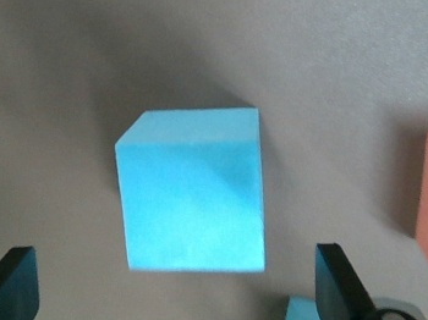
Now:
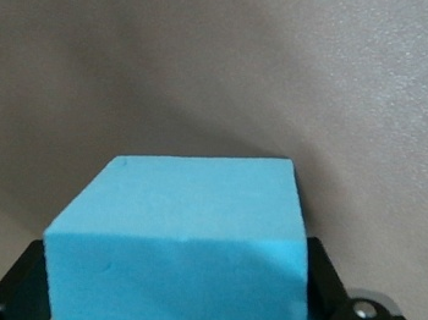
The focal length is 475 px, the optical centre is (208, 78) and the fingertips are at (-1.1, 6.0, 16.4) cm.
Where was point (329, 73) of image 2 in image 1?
[275, 52]
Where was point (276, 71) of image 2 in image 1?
[241, 53]
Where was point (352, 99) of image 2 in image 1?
[290, 68]
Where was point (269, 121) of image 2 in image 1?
[239, 84]
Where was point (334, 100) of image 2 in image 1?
[279, 69]
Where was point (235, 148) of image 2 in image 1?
[218, 102]
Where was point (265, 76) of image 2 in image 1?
[234, 56]
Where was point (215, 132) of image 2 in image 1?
[205, 93]
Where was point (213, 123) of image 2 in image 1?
[203, 87]
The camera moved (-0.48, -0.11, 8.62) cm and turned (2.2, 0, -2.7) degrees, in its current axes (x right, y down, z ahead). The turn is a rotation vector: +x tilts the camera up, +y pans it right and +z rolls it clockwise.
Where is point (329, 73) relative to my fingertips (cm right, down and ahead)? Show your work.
Match in image 1: (275, 52)
Lens distortion: small
Without the rotation = (275, 52) rotated by (-2.2, 0, 2.7) degrees = (276, 73)
Parallax in x = 276 - 329 = -53 px
Pixels from centre = 276 - 208 = 68 px
Depth = (focal length · move right - pixels from centre · move ahead) / parallax = (475 · (-0.48) - 68 · 8.62) / (-53) = (-228 - 586.16) / (-53) = -814.16 / (-53) = 15.4 cm
Right of the camera = (x - centre x) · depth / focal length = (329 - 208) · 15.4 / 475 = 3.9 cm
Down from the camera = (y - centre y) · depth / focal length = (73 - 78) · 15.4 / 475 = -0.2 cm
Offset = (right, down, depth) - fingertips = (3.9, -0.2, 15.4) - (-1.1, 6.0, 16.4) = (5.0, -6.2, -1.0) cm
Would the fingertips close on that exact spot? no
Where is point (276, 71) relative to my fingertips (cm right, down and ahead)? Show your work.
Match in image 1: (241, 53)
Lens distortion: small
Without the rotation = (241, 53) rotated by (-2.2, 0, 2.7) degrees = (242, 73)
Parallax in x = 242 - 276 = -34 px
Pixels from centre = 242 - 208 = 34 px
Depth = (focal length · move right - pixels from centre · move ahead) / parallax = (475 · (-0.48) - 34 · 8.62) / (-34) = (-228 - 293.08) / (-34) = -521.08 / (-34) = 15.3 cm
Right of the camera = (x - centre x) · depth / focal length = (276 - 208) · 15.3 / 475 = 2.2 cm
Down from the camera = (y - centre y) · depth / focal length = (71 - 78) · 15.3 / 475 = -0.2 cm
Offset = (right, down, depth) - fingertips = (2.2, -0.2, 15.3) - (-1.1, 6.0, 16.4) = (3.3, -6.2, -1.1) cm
Would the fingertips close on that exact spot? no
